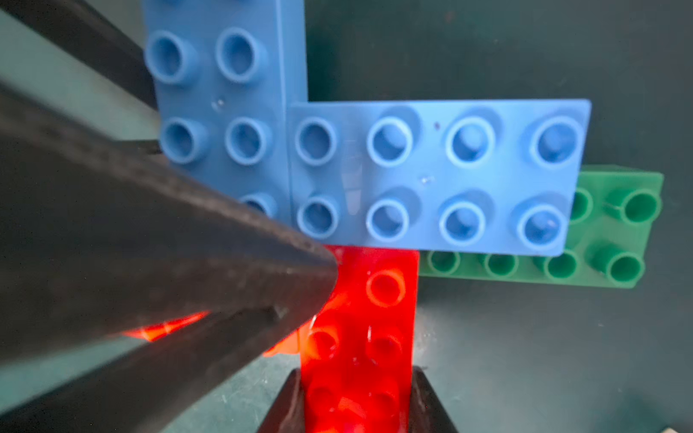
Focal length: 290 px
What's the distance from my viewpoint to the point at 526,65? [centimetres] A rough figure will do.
10 centimetres
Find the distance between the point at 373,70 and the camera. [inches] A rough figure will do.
4 inches
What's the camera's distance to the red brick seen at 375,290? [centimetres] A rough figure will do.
8 centimetres
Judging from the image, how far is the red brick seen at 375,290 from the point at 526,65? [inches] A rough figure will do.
3 inches
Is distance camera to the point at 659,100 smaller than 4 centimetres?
nope
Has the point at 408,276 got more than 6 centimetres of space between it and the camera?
yep
